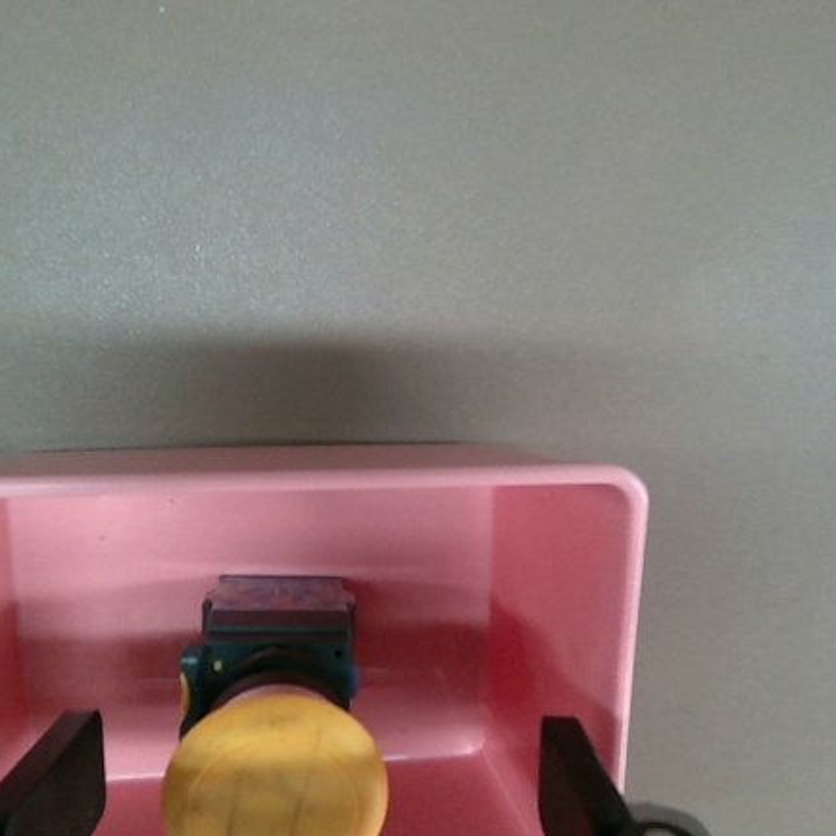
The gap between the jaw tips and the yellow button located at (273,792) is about 4 cm.
